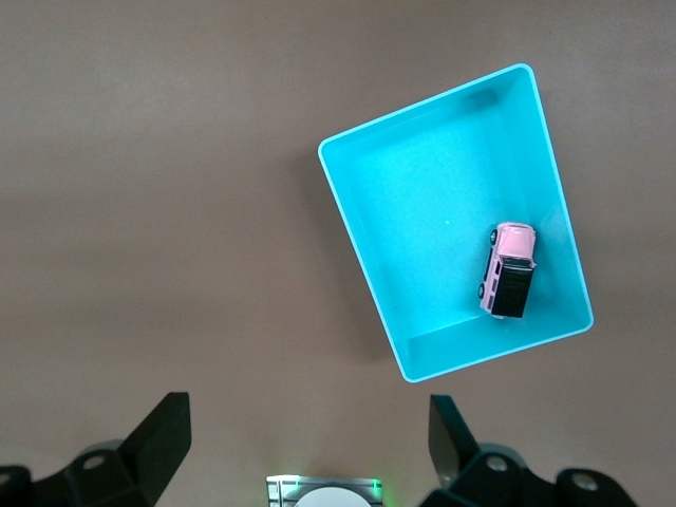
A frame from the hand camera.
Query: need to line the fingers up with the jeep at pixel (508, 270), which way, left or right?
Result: right
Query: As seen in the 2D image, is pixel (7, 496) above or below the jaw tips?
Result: below
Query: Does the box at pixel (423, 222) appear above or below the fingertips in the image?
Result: above
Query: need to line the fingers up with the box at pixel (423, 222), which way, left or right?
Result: right
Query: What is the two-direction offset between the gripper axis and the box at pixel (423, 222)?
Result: right by 0.129 meters / up by 0.058 meters
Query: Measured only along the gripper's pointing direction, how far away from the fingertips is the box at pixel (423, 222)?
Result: approx. 0.414 meters
